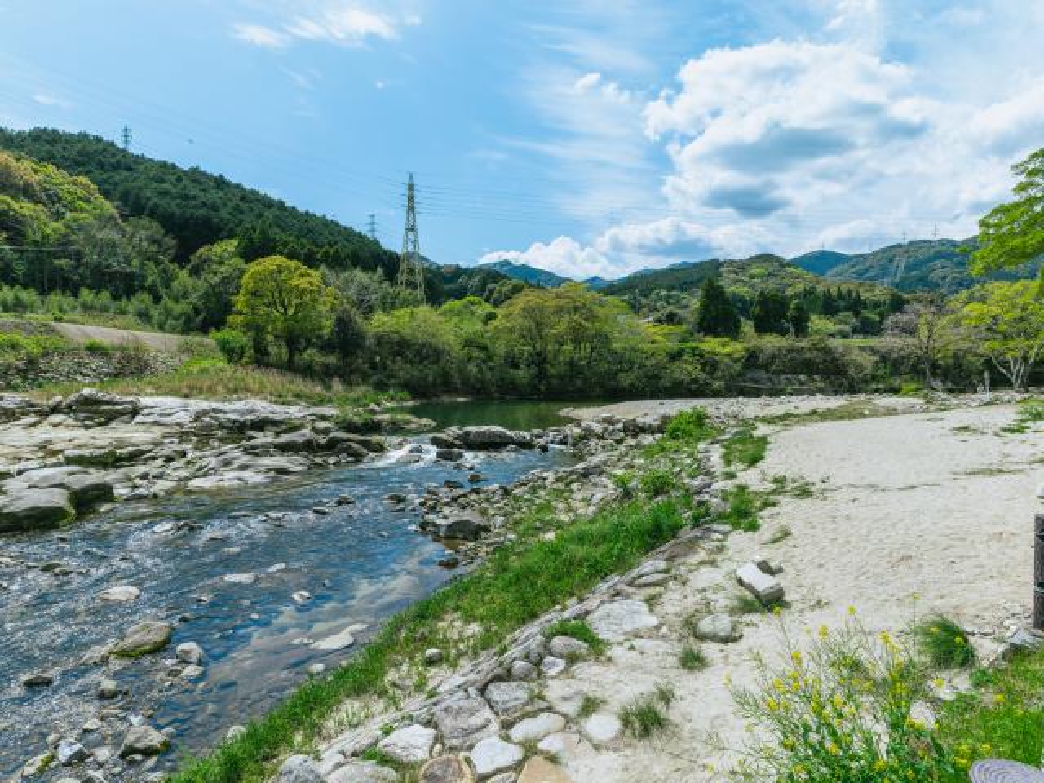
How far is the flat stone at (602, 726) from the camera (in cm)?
434.4
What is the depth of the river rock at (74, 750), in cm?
526.6
